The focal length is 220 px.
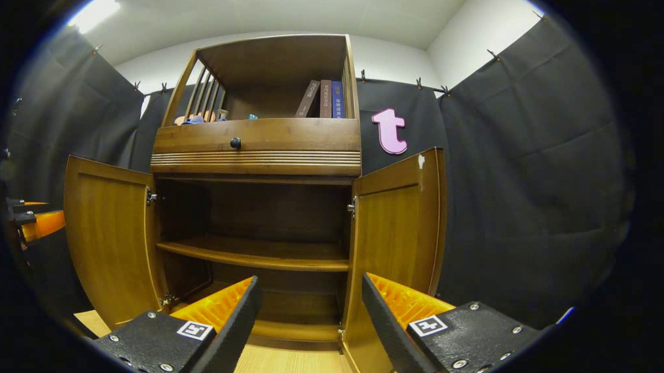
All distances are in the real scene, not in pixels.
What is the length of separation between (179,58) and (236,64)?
1.476 m

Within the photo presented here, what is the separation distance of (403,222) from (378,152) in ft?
2.983

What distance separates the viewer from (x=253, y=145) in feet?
1.549

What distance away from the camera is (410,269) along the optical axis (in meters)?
0.221

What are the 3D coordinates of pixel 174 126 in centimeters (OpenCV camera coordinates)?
(-45.2, -19.7, 46.1)

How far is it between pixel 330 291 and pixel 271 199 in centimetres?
54.8

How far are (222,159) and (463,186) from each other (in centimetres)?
119.4

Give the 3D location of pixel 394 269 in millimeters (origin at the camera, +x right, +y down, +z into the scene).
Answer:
(90, 132, 266)

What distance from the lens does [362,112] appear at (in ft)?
3.817

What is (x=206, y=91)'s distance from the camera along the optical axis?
2.654 feet

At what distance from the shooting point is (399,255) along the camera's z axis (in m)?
0.261

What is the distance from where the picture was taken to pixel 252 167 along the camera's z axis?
462 millimetres

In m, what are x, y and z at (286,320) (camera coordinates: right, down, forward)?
(-0.142, 0.541, 0.587)

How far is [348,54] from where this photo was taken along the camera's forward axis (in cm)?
58.8

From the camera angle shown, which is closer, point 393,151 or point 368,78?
point 393,151

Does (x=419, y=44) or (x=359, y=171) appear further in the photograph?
(x=419, y=44)

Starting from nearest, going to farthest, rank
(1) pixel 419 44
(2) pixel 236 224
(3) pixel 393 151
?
1. (2) pixel 236 224
2. (3) pixel 393 151
3. (1) pixel 419 44

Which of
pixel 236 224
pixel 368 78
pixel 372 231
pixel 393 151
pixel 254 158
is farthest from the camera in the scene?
pixel 368 78

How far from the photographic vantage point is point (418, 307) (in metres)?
0.092

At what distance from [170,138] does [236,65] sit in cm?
54.5

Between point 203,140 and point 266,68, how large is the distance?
57.7 cm

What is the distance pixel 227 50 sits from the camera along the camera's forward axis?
0.621m

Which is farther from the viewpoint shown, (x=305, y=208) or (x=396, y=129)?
(x=396, y=129)
